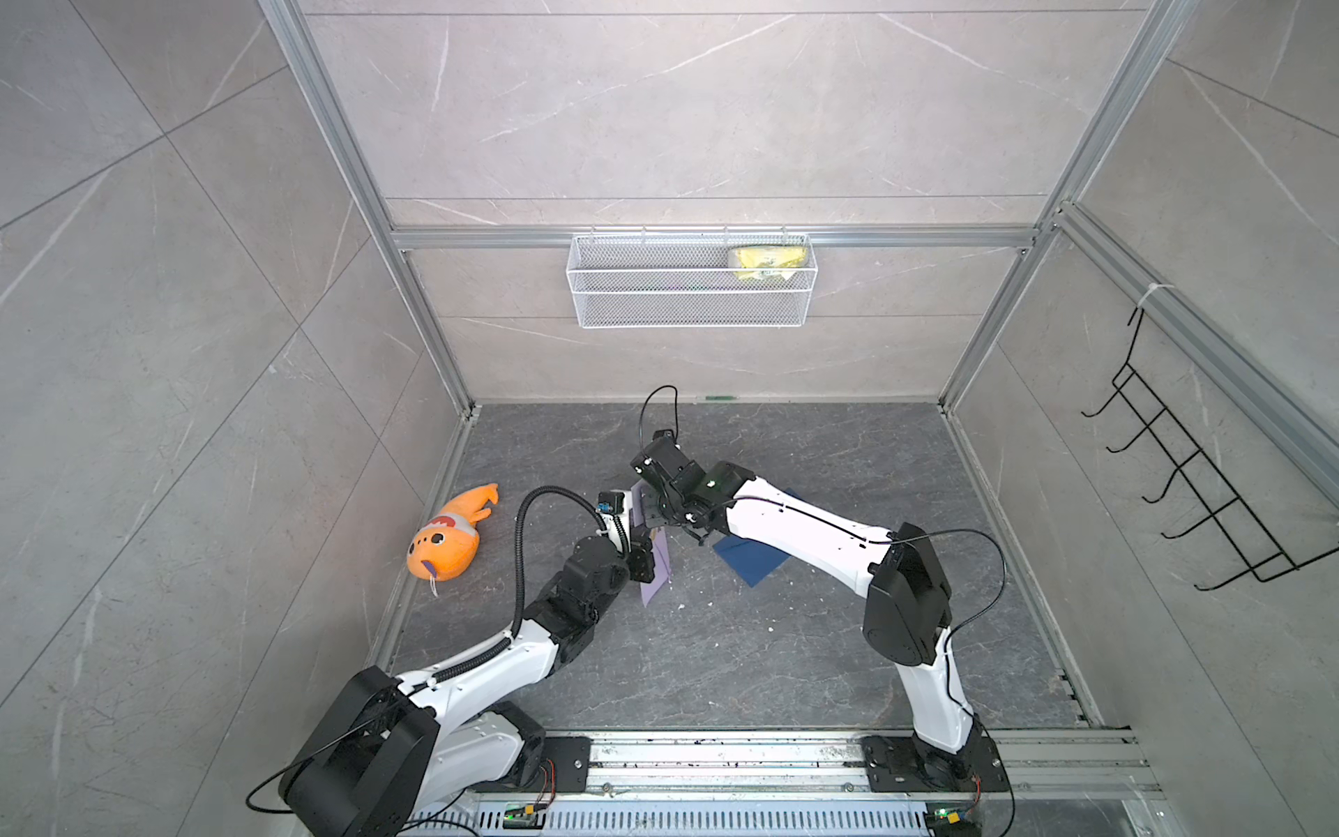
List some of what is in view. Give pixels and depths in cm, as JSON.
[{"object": "orange fish plush toy", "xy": [443, 548], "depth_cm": 88.4}]
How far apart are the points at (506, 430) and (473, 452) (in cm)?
8.9
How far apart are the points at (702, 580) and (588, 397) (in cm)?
55.0
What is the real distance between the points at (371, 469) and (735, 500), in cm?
68.5
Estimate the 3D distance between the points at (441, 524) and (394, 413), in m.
0.25
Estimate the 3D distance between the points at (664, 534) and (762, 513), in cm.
37.9
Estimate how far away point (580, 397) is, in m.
1.27
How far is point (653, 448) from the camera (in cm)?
66.4
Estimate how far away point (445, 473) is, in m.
1.16
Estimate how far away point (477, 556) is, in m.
0.94
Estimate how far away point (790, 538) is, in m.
0.58
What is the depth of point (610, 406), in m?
1.23
